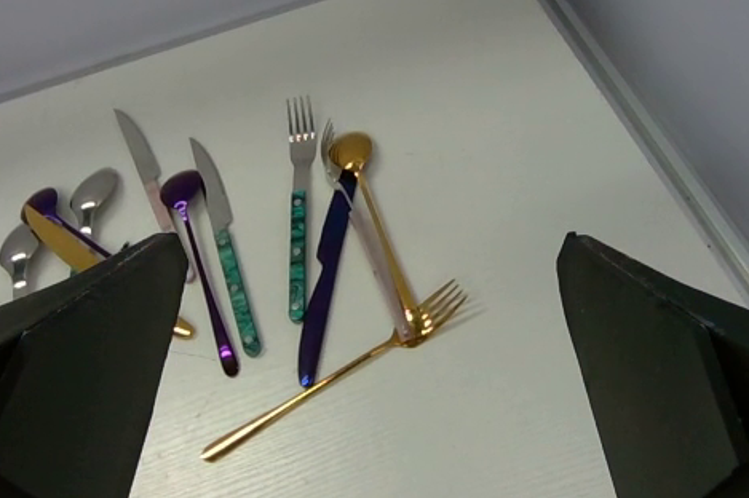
For alignment with the gold fork, would you move the gripper left or right? It's right for the gold fork.
How far is it from the fingertips to the gold handle located at (217, 449)? 34.5 cm.
The gold spoon located at (352, 150) within 70 cm of the fingers' ends? Reply YES or NO. YES
If we only count the gripper's forward direction, how far is the gold fork from the fingertips? 14.2 cm or so.
